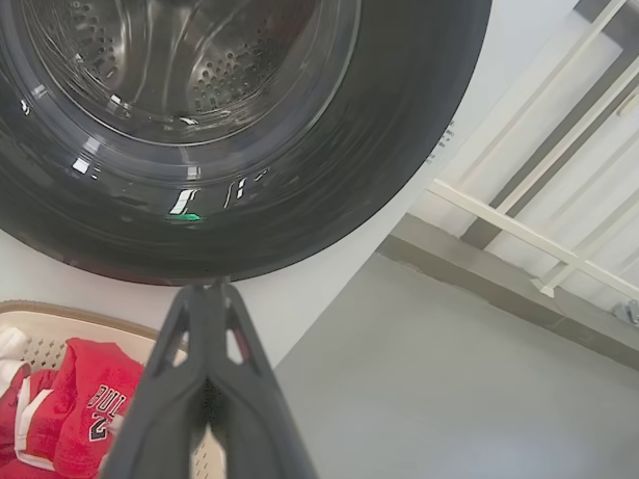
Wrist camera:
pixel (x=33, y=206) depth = 43.2 centimeters
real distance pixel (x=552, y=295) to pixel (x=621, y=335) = 38.1 centimeters
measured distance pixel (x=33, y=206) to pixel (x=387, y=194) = 33.0 centimeters
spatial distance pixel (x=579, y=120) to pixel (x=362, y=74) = 157.6 centimeters
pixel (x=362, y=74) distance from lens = 45.3 centimeters
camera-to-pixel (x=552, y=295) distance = 206.8 centimeters
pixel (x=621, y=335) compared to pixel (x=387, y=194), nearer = Pixel (x=387, y=194)
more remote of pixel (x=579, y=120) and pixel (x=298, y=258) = Pixel (x=579, y=120)
